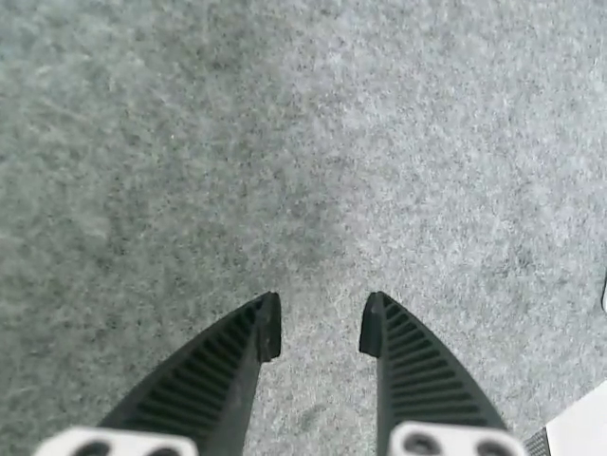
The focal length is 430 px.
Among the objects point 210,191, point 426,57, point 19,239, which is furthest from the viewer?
point 426,57

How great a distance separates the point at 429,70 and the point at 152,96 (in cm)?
12.4

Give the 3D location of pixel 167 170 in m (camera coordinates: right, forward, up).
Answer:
(-0.048, 0.145, 0.020)

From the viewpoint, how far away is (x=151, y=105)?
0.143m

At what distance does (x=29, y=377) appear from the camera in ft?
0.422

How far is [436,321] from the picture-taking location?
0.677 feet

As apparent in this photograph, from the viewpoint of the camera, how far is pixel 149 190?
143 mm

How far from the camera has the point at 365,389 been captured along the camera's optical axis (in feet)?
0.612

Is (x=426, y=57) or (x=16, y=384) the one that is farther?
(x=426, y=57)

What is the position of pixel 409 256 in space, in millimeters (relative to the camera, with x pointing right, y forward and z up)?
(46, 196, -13)

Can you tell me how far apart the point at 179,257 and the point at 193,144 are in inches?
1.56

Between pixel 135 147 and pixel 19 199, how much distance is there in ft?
0.120

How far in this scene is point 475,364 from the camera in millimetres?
221

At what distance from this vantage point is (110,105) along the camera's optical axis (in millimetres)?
137

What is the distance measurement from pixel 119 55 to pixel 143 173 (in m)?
0.038

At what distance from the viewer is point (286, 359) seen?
16.8 cm

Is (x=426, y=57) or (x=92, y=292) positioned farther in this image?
(x=426, y=57)

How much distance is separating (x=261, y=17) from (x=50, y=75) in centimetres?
7.4

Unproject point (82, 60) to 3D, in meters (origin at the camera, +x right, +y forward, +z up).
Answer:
(-0.070, 0.133, 0.052)

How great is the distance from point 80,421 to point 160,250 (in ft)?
0.191

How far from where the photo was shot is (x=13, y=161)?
125 mm

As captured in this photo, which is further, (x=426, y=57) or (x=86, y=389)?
(x=426, y=57)

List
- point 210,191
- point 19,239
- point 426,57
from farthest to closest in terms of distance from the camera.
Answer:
point 426,57
point 210,191
point 19,239
